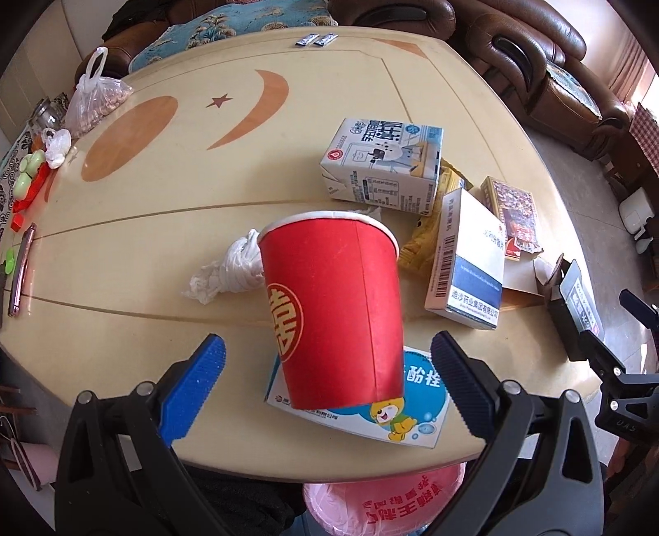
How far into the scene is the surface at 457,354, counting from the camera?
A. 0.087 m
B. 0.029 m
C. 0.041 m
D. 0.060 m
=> A
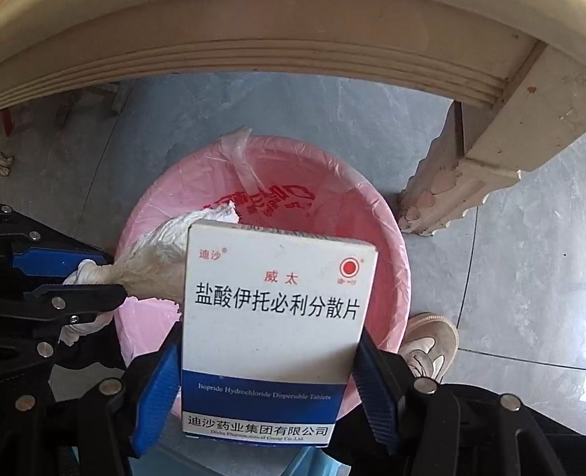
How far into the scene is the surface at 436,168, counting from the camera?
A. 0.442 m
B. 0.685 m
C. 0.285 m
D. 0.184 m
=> C
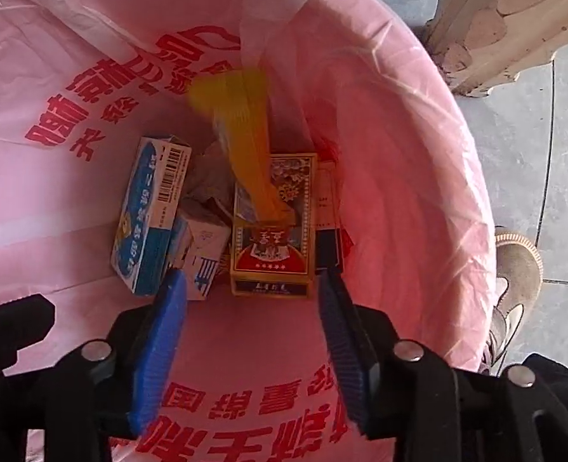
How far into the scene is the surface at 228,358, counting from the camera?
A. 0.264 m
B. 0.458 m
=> A
